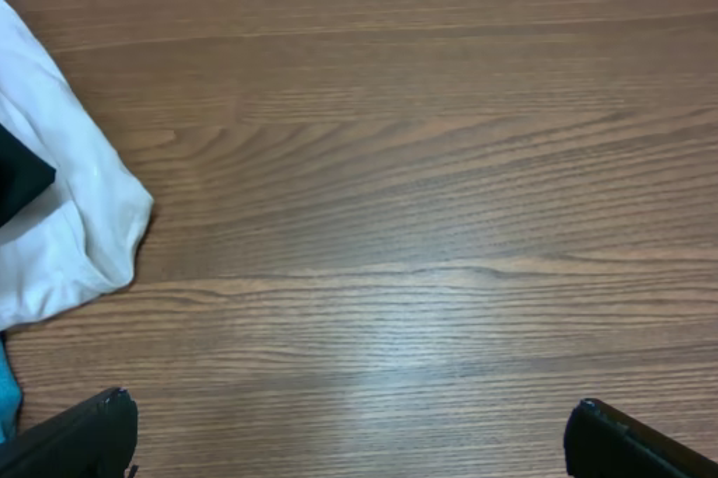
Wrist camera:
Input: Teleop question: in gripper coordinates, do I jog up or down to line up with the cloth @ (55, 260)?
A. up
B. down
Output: B
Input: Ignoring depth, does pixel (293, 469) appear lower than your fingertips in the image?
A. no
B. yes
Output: B
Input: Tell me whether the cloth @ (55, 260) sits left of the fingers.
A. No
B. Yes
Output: B
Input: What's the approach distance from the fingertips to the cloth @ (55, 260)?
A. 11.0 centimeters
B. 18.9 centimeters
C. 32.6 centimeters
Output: B
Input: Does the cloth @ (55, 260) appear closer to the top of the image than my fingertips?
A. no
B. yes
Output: B
